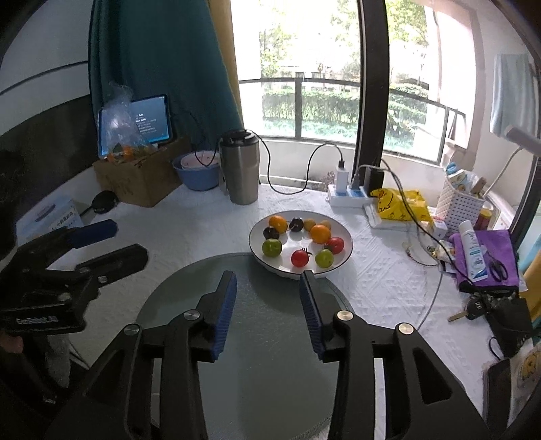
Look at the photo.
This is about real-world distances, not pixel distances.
Q: Estimate the distance that separates the spot at pixel column 190, row 69 and the spot at pixel column 282, row 168.
A: Around 163.5 cm.
Q: Would you say the spot at pixel column 186, row 117 lies more than 100 cm from where the camera is? Return a boolean.
A: False
Q: Looking from the camera, how much further away is the spot at pixel column 321, row 229 than the spot at pixel column 106, row 229?
A: Around 19.2 cm.
